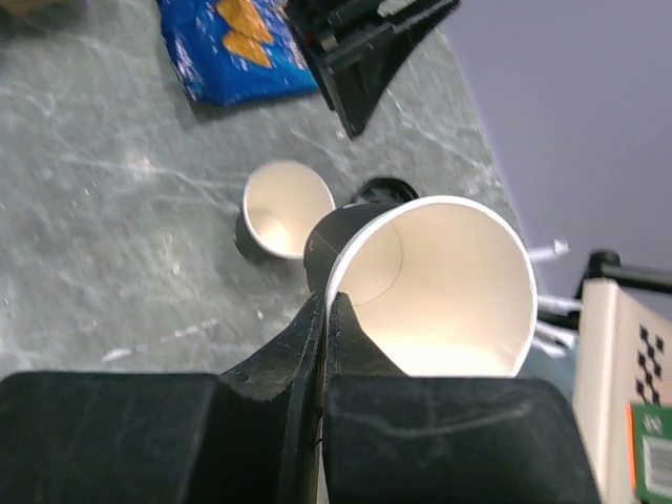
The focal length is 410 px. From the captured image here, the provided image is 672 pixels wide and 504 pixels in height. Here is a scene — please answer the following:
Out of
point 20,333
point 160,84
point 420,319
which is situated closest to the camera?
point 420,319

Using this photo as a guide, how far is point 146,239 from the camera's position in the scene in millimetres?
410

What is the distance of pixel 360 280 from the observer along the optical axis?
0.691 ft

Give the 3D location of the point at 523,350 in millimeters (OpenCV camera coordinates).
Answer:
(70, 39, 160)

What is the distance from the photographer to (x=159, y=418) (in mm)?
32

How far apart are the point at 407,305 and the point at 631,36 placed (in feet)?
1.68

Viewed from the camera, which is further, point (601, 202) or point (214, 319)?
point (601, 202)

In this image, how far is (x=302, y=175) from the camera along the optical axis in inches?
15.93

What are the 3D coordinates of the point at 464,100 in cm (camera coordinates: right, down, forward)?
(19.8, -24.5, 67.6)

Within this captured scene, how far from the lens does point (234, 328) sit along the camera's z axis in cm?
43.0

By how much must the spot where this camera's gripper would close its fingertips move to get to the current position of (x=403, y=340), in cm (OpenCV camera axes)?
(3.3, 2.4, 4.4)

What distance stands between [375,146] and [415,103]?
0.12m

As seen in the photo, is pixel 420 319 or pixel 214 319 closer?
pixel 420 319

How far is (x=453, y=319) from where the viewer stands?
187 millimetres

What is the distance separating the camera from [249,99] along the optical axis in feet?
1.57

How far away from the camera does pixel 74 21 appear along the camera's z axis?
1.396 feet

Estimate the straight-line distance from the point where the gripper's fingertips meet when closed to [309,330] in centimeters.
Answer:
4.5

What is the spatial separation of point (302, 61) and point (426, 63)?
0.773ft

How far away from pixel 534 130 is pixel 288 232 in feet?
1.40

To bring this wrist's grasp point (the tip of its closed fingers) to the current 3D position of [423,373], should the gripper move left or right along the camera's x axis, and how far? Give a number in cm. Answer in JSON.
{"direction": "right", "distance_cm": 3.9}

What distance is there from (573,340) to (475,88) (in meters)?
0.48

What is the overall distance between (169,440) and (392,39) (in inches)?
11.02

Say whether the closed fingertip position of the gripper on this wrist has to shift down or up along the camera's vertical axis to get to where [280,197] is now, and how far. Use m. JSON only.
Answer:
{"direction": "up", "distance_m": 0.071}

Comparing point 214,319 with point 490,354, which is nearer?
point 490,354

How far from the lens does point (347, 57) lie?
259 mm

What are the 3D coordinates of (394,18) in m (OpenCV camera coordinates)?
(0.032, -0.149, 0.264)

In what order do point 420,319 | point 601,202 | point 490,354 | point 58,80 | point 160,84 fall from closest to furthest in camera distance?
point 490,354, point 420,319, point 58,80, point 160,84, point 601,202
